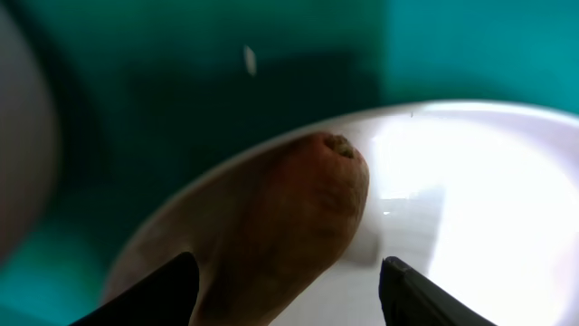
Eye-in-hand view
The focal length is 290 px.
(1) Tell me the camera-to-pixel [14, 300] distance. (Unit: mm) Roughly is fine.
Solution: 111 mm
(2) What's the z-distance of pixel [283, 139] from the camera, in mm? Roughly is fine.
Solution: 83 mm
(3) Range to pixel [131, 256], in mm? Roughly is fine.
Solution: 100 mm
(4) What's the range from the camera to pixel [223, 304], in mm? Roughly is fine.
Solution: 82 mm
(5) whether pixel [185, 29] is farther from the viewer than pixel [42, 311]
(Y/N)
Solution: N
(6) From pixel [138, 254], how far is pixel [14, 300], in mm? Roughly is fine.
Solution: 58 mm
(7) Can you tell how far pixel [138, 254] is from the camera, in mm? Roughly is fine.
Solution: 100 mm
